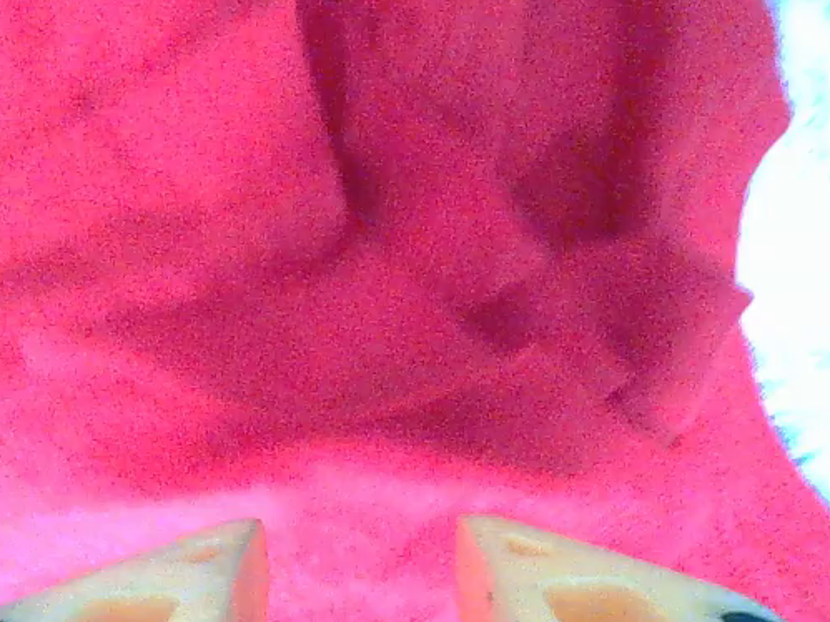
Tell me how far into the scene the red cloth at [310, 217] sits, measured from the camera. Roughly 11.6 cm
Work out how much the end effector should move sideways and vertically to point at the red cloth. 0.9 cm to the left; 3.6 cm up
